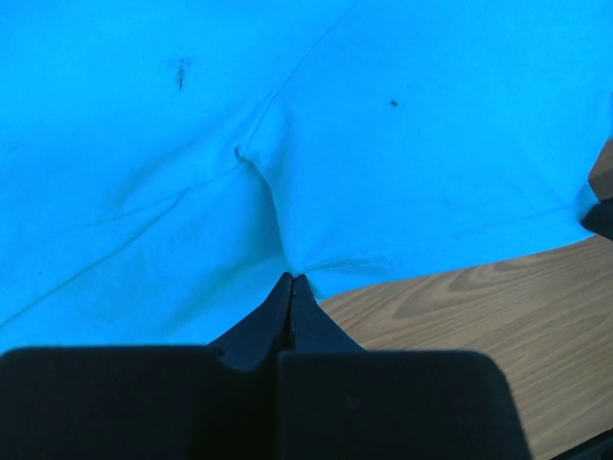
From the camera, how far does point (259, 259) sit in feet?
0.583

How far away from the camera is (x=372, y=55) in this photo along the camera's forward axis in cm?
15.1

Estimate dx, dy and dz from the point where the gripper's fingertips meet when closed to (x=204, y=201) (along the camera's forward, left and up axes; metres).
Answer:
(0.013, 0.039, 0.033)

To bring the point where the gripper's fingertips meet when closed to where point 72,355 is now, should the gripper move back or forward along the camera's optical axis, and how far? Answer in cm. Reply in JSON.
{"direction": "back", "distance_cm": 11.6}

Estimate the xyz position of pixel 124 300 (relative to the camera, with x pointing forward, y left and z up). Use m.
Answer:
(0.171, 0.085, -0.030)

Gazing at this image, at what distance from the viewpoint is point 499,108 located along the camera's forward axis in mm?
176

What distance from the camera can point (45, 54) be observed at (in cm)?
13.1

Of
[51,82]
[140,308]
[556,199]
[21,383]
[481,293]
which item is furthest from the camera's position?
[481,293]

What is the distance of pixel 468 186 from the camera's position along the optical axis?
0.182 m

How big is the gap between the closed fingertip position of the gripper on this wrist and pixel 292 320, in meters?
0.054

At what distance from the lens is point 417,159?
6.81 inches

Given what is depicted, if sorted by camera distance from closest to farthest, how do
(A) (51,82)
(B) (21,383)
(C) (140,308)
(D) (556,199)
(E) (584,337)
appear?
(B) (21,383) < (A) (51,82) < (C) (140,308) < (D) (556,199) < (E) (584,337)

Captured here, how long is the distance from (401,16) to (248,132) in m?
0.077

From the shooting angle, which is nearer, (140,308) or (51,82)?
(51,82)

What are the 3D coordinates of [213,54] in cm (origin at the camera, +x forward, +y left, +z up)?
(13.8, 3.5, 6.7)

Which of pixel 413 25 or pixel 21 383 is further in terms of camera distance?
pixel 413 25

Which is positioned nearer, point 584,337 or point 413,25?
point 413,25

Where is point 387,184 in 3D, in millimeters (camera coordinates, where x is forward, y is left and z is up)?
(173, -36, 23)

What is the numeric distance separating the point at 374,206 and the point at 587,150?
0.126m

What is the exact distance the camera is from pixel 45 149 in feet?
0.461

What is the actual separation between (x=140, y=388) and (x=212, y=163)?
0.436 ft

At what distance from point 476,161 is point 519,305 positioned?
10.5 cm

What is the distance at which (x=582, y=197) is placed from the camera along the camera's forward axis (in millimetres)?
202

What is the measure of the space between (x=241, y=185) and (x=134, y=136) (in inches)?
1.80

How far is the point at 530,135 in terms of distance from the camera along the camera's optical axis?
0.184 m

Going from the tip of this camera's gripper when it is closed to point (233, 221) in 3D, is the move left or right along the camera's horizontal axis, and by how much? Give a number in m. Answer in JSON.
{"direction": "left", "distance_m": 0.028}

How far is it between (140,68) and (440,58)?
4.76 inches
